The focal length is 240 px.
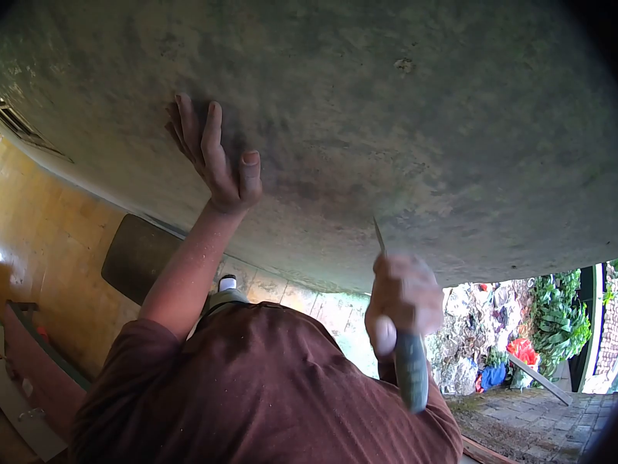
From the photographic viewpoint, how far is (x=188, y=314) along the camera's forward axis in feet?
0.94

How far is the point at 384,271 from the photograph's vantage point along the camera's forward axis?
0.635ft

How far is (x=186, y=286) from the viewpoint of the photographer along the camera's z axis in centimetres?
28.0

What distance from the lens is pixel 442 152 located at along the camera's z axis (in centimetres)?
14.6

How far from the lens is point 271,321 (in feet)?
1.17

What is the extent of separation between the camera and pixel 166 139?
26.4 cm

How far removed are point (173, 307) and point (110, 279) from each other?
1.04 metres

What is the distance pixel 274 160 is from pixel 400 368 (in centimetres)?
22.9

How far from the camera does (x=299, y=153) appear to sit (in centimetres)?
21.9

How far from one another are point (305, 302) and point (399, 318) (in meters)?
1.35

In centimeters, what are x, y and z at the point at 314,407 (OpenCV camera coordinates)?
(1.0, 17.4, 18.9)

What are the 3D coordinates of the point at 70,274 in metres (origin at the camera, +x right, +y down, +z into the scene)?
(-1.785, 0.294, 1.074)

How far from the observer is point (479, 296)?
174.7cm

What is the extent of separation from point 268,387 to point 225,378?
1.76 inches

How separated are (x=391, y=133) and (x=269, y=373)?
25.9 centimetres

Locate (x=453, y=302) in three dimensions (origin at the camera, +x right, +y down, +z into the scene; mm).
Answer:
(1199, 552, 1619)

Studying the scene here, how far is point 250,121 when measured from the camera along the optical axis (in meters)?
0.19
